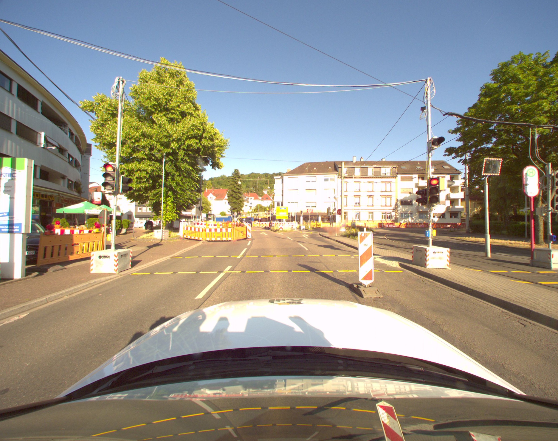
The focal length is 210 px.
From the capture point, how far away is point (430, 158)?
6725 millimetres

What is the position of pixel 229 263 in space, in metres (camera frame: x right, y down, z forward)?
(-1.91, 1.56, 7.54)

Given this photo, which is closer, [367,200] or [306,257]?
[306,257]

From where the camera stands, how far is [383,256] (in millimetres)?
8160

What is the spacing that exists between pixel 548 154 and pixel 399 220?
36.7 m

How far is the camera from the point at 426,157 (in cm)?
667

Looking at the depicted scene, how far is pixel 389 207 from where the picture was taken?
4694 cm

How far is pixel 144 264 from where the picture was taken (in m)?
7.53

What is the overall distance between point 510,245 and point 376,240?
7719mm

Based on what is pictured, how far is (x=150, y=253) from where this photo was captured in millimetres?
9961

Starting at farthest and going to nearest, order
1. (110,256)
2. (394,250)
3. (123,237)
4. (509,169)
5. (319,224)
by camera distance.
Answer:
(319,224), (123,237), (509,169), (394,250), (110,256)

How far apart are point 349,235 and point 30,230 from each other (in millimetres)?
17297

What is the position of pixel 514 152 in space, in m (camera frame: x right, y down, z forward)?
(16.29, -4.61, 14.70)

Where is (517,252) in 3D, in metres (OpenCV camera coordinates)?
(12.46, 1.74, 11.10)

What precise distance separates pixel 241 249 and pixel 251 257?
2.68 metres

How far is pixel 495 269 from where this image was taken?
694cm

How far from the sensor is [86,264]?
7.26 m

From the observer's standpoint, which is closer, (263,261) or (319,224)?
(263,261)

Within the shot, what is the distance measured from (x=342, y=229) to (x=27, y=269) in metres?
20.6

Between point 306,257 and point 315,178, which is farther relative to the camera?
point 315,178

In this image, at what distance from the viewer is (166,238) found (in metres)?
14.8

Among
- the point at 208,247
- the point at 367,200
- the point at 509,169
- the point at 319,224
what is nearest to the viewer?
the point at 208,247

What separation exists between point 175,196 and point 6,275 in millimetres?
12235
